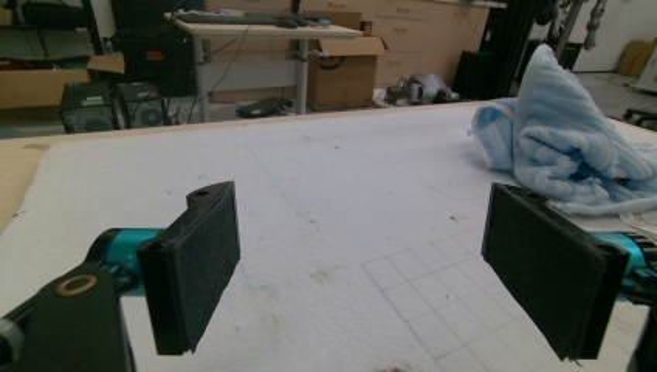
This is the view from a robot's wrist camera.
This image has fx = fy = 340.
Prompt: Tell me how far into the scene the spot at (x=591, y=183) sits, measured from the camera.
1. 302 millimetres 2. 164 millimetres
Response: 1.

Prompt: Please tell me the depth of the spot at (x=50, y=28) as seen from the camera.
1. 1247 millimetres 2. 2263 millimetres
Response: 2.

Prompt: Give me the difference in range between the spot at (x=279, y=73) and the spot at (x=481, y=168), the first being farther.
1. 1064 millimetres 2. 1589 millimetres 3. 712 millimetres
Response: 2.

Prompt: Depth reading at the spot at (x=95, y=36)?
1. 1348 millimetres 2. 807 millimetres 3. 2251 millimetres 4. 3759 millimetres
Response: 3.

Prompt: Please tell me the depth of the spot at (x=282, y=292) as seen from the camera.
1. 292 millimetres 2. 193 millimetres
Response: 2.

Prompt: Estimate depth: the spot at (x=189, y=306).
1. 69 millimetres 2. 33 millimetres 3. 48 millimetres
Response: 1.

